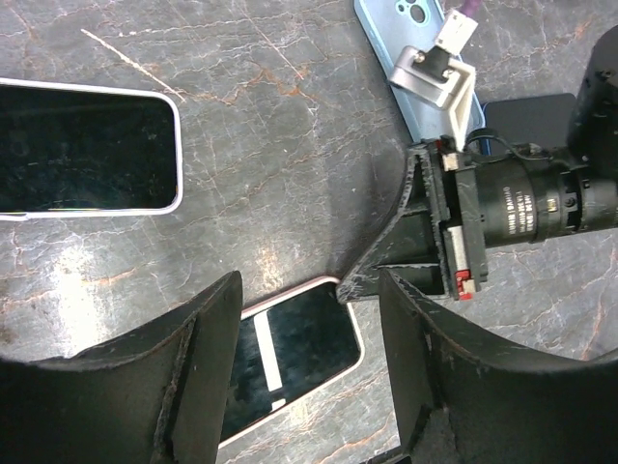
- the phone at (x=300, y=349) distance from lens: 0.273m.
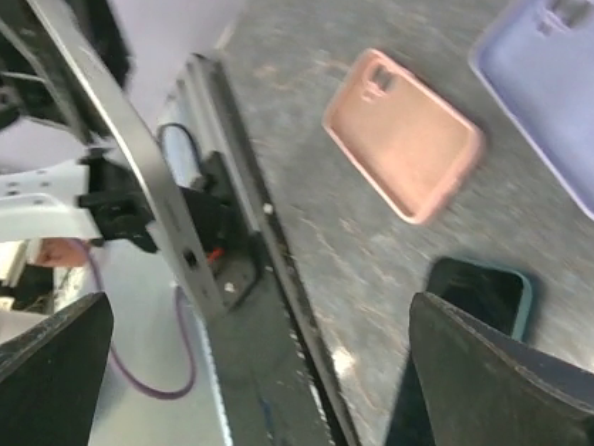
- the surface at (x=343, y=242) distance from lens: 0.440m.
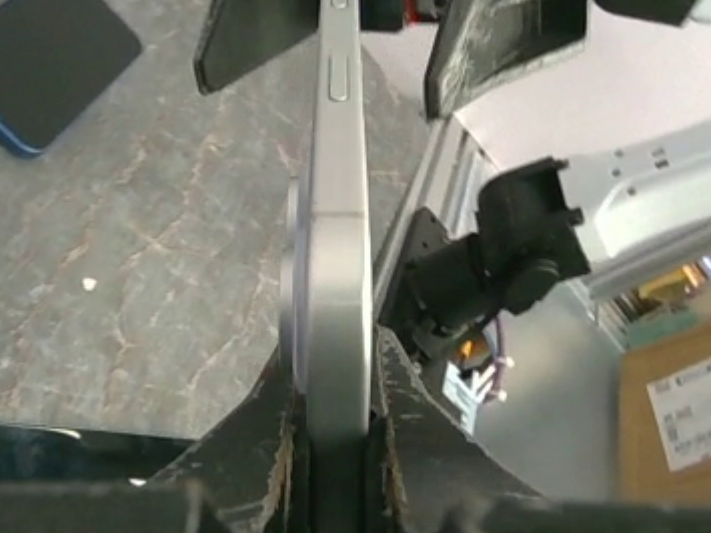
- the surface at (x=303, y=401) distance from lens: 0.098m.
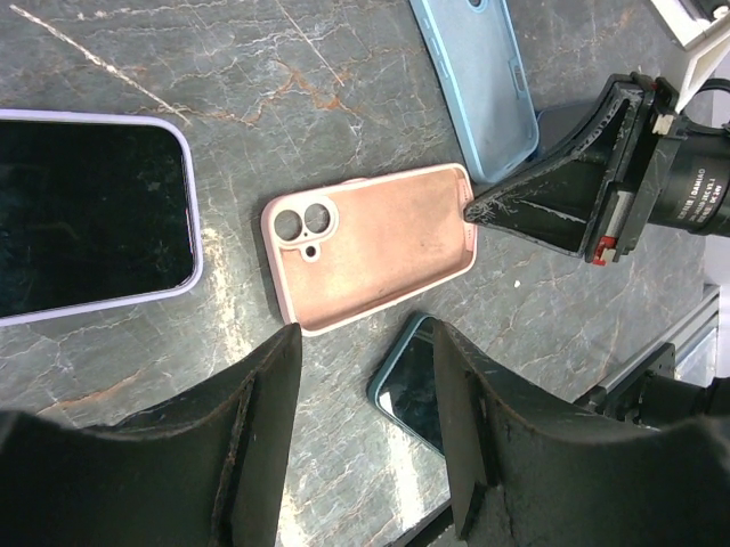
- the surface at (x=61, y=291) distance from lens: 0.169m.
